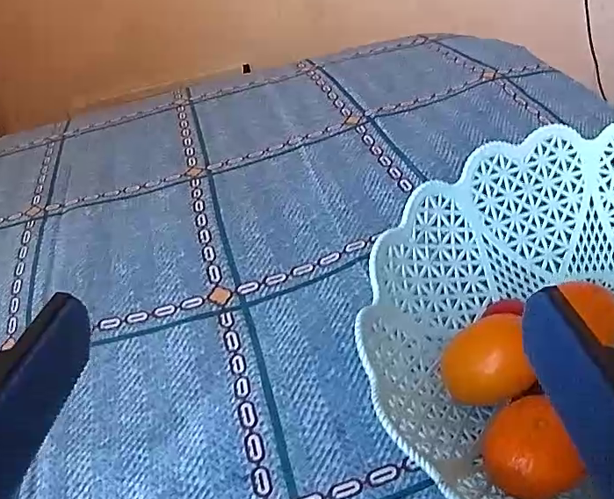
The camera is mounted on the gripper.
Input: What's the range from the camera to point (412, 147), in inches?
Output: Somewhere near 14.2 inches.
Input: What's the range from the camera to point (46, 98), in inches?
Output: Somewhere near 42.2 inches.
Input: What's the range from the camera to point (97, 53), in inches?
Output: Somewhere near 40.9 inches.
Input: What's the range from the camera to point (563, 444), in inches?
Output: Somewhere near 6.1 inches.
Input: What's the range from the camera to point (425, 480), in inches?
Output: Somewhere near 8.0 inches.
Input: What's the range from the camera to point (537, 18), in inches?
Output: Somewhere near 48.0 inches.
